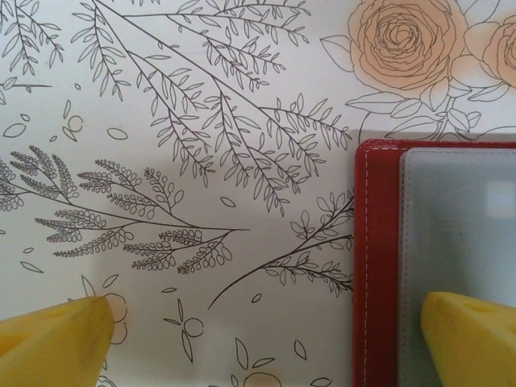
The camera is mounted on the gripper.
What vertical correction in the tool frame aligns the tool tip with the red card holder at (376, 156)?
up by 0.040 m

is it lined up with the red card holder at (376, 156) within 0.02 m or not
no

